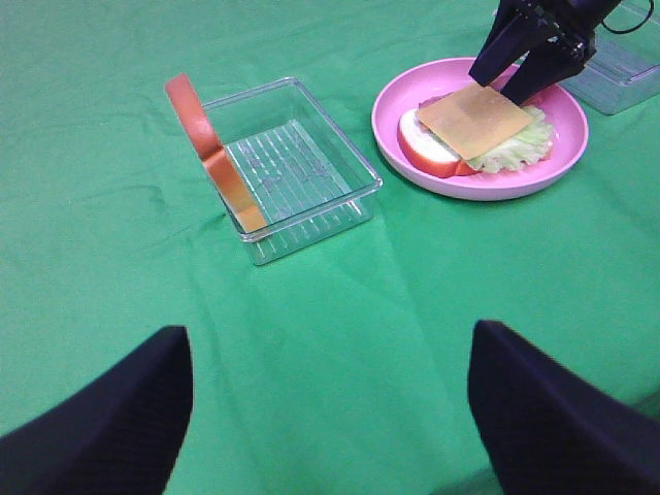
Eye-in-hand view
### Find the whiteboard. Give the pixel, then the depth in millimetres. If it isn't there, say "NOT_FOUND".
NOT_FOUND

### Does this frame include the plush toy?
No.

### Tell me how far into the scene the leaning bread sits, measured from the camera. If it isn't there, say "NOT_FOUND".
382 millimeters.

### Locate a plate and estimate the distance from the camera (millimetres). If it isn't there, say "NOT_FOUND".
(485, 192), 461 millimeters

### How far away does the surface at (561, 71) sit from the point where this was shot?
481 millimeters.

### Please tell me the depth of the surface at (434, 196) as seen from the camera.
489 millimeters.

